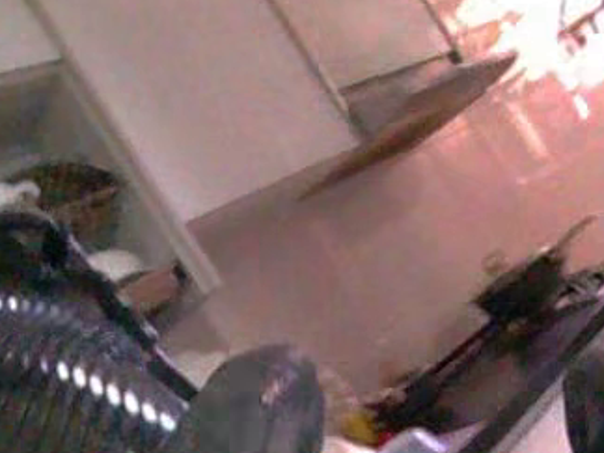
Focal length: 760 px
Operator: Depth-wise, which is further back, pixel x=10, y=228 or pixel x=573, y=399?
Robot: Pixel x=10, y=228
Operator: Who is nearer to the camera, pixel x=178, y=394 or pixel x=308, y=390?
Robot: Pixel x=308, y=390
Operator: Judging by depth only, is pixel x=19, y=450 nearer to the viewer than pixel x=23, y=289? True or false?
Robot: True
